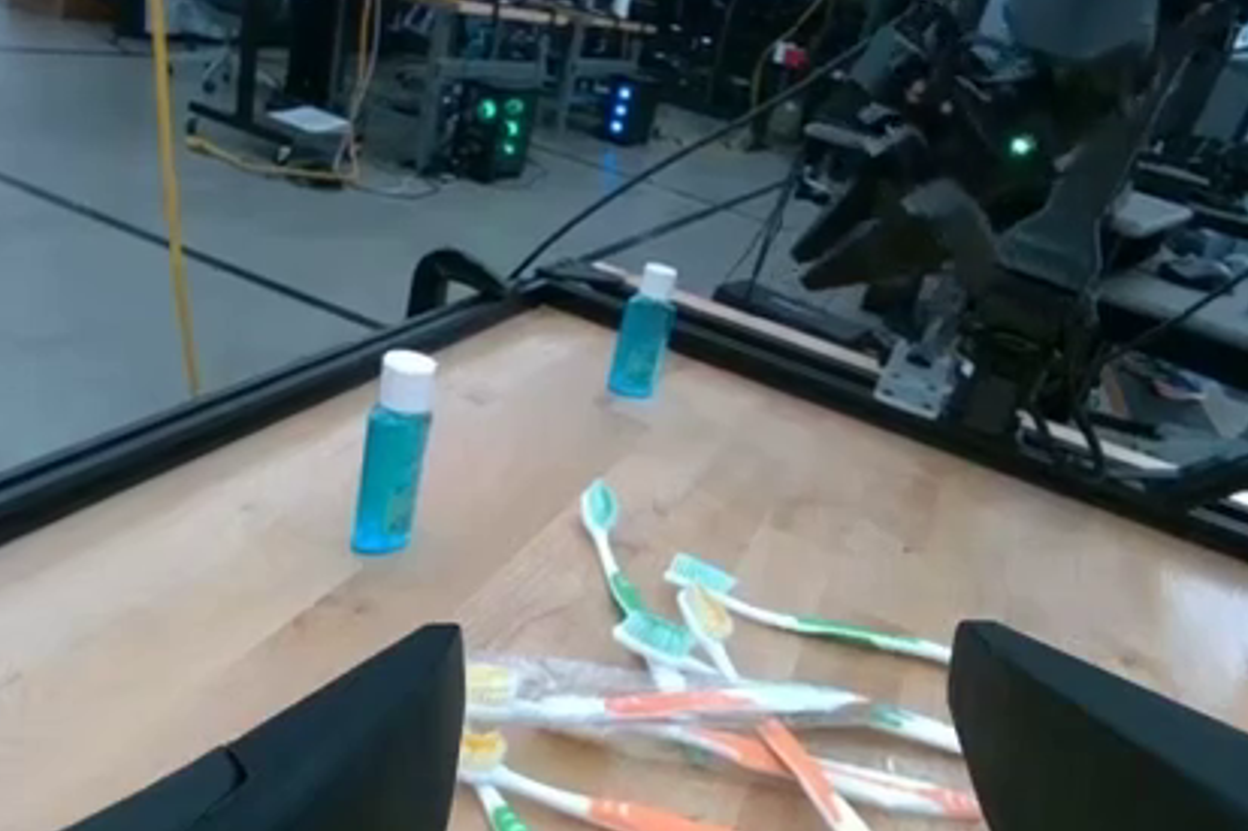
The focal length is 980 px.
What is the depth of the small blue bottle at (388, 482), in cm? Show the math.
Real size ≈ 9.4 cm
Edge pixels: (376, 555), (411, 353)
Size in the image = √((411 − 376)² + (555 − 353)²) = 205 px
Distance = focal length × real size / size in the image = 980 × 9.4 / 205 = 44.9 cm
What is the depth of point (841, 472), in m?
0.66
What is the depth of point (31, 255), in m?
2.87
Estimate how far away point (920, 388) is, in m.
0.78
